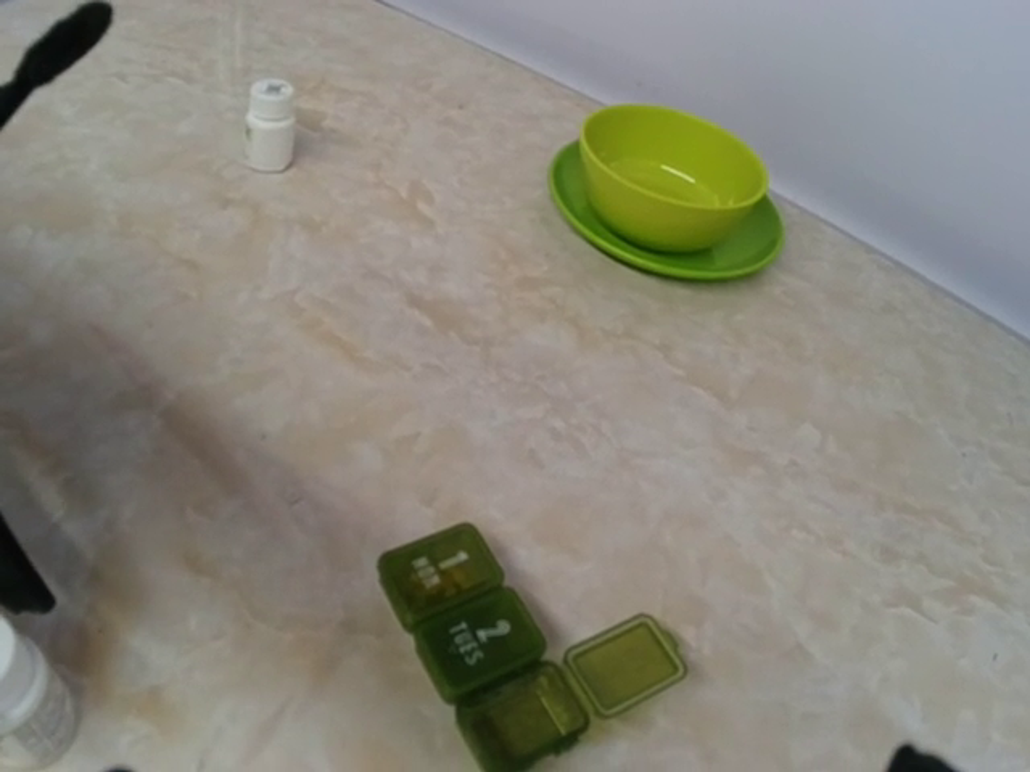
which way does the matching plate @ (752,245) move in the image to get to the small white bottle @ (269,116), up or down? up
Compared to the matching plate @ (752,245), does the small white bottle lie to the left or the right in this wrist-camera image? left
Does the small white bottle have a width above 0.04 m? no
